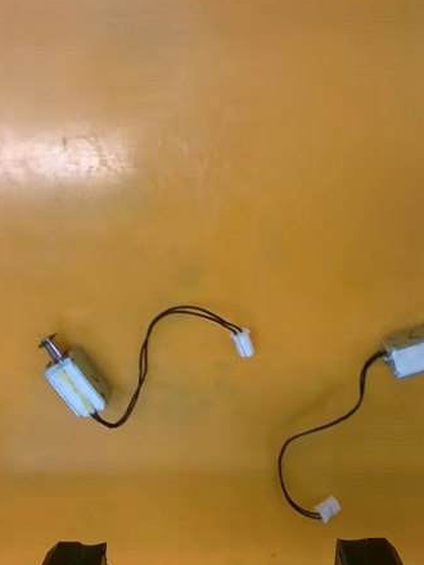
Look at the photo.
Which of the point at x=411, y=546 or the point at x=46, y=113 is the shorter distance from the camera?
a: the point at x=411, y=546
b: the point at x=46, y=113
b
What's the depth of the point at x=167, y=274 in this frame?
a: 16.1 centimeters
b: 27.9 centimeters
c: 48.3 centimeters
a
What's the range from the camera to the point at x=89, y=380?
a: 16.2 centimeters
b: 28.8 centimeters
a
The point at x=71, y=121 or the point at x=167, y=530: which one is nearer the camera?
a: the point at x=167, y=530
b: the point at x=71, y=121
b
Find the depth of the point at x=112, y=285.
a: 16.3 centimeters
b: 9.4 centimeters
a
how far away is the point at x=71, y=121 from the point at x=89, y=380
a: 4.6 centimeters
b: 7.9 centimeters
b
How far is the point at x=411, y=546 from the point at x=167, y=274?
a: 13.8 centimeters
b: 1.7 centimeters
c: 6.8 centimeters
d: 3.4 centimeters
a
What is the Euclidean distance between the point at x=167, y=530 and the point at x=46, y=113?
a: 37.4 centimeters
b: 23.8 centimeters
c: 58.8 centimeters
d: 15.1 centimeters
d
